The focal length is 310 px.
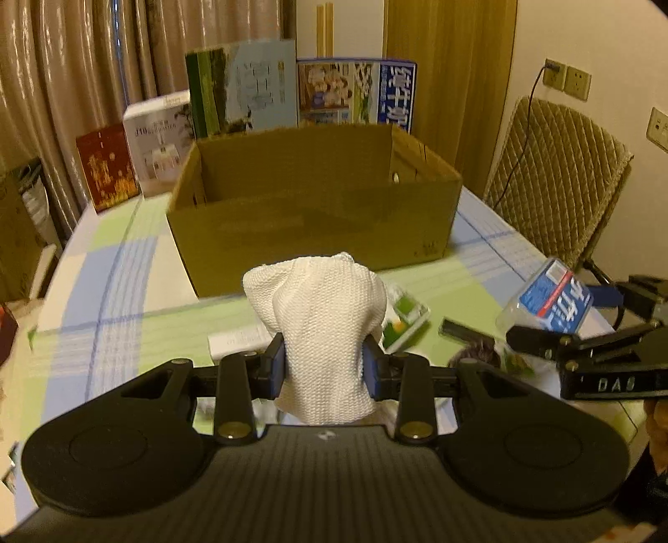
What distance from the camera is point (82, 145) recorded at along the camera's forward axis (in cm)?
42.2

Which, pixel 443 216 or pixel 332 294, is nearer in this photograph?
pixel 332 294

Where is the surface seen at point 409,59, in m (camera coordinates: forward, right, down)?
(0.660, 0.215, -0.534)

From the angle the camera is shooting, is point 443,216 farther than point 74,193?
No

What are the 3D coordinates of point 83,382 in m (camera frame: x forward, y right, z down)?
(0.262, -0.284, 0.137)

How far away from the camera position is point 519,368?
273 millimetres

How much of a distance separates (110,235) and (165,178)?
0.16 meters

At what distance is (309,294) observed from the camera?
0.14 metres

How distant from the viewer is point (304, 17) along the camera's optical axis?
3.300 ft

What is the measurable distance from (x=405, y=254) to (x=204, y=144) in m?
0.34

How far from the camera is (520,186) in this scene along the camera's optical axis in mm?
831

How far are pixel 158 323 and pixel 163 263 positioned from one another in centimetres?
11.3

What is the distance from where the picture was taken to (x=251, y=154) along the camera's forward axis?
46.6 cm

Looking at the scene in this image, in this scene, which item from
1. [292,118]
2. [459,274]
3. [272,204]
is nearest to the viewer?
[272,204]

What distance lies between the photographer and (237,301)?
370 mm

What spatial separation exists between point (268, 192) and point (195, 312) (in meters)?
0.25

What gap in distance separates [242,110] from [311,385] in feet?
1.77

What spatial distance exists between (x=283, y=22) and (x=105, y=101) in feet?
2.97

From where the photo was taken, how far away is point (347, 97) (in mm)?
603

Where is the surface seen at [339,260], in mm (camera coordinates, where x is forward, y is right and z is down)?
(147, 6, -2)

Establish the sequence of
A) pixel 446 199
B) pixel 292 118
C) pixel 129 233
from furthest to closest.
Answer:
1. pixel 292 118
2. pixel 129 233
3. pixel 446 199

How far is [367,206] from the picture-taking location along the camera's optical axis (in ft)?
1.08

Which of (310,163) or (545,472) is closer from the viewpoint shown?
(545,472)
